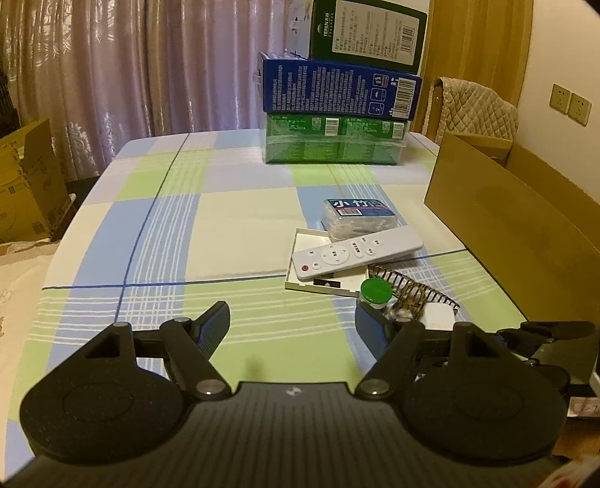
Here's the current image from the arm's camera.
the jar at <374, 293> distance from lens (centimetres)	24.0
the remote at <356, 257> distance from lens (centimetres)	28.7
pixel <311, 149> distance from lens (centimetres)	47.3
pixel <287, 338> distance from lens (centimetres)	23.3
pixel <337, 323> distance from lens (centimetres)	24.9
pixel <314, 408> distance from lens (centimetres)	5.4
